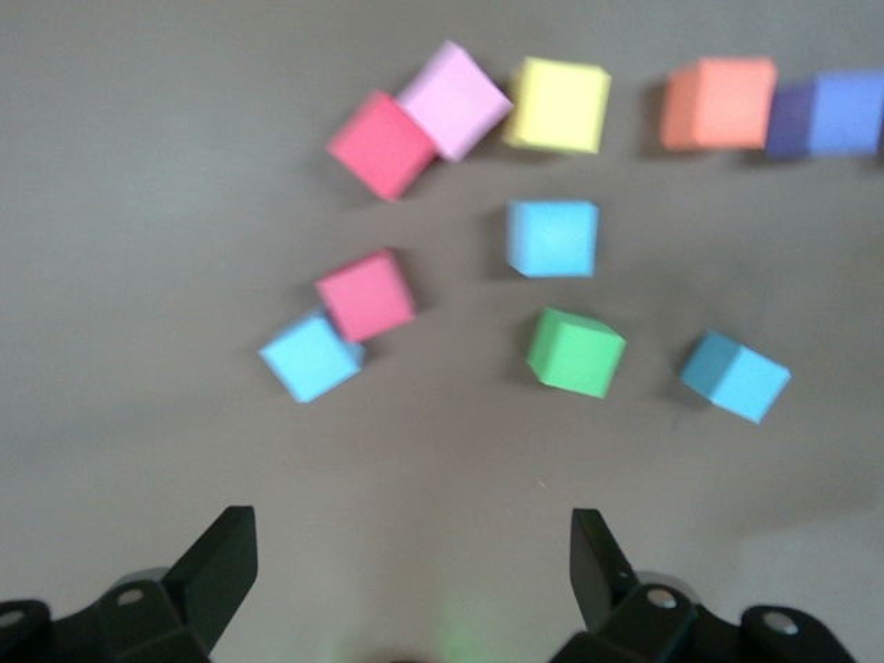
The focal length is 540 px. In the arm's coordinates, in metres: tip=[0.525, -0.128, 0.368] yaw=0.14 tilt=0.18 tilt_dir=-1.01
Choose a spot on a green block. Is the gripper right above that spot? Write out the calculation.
Green block: pixel (575, 352)
Going straight down, the gripper lands at: (407, 319)
Gap right in the picture ≈ 0.151 m
Gap up in the picture ≈ -0.037 m
Picture right, in the arm's axes = (cos(yaw), sin(yaw)) = (cos(0.14), sin(0.14)) = (0.990, 0.140)
Picture up, in the arm's axes = (-sin(yaw), cos(yaw)) = (-0.140, 0.990)
Move = gap right * picture right + gap up * picture up = 0.151 * (0.990, 0.140) + (-0.037) * (-0.140, 0.990) = (0.155, -0.015) m
New position = tip + move = (0.525, -0.128) + (0.155, -0.015) = (0.680, -0.143) m
Length of the move = sqrt(0.155^2 + (-0.015)^2) = 0.156 m
Lined up (within 0.02 m)? 0.156 >= 0.02, so no
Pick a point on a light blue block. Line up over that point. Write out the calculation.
Light blue block: pixel (550, 231)
Going straight down, the gripper lands at: (407, 319)
Gap right in the picture ≈ 0.124 m
Gap up in the picture ≈ 0.072 m
Picture right, in the arm's axes = (cos(yaw), sin(yaw)) = (cos(0.14), sin(0.14)) = (0.990, 0.140)
Picture up, in the arm's axes = (-sin(yaw), cos(yaw)) = (-0.140, 0.990)
Move = gap right * picture right + gap up * picture up = 0.124 * (0.990, 0.140) + 0.072 * (-0.140, 0.990) = (0.113, 0.089) m
New position = tip + move = (0.525, -0.128) + (0.113, 0.089) = (0.638, -0.039) m
Length of the move = sqrt(0.113^2 + 0.089^2) = 0.144 m
Lined up to begin with (within 0.02 m)? 0.144 >= 0.02, so no
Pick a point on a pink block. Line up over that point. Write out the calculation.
Pink block: pixel (452, 100)
Going straight down, the gripper lands at: (407, 319)
Gap right in the picture ≈ 0.042 m
Gap up in the picture ≈ 0.177 m
Picture right, in the arm's axes = (cos(yaw), sin(yaw)) = (cos(0.14), sin(0.14)) = (0.990, 0.140)
Picture up, in the arm's axes = (-sin(yaw), cos(yaw)) = (-0.140, 0.990)
Move = gap right * picture right + gap up * picture up = 0.042 * (0.990, 0.140) + 0.177 * (-0.140, 0.990) = (0.017, 0.181) m
New position = tip + move = (0.525, -0.128) + (0.017, 0.181) = (0.542, 0.053) m
Length of the move = sqrt(0.017^2 + 0.181^2) = 0.182 m
Lined up to begin with (within 0.02 m)? 0.182 >= 0.02, so no
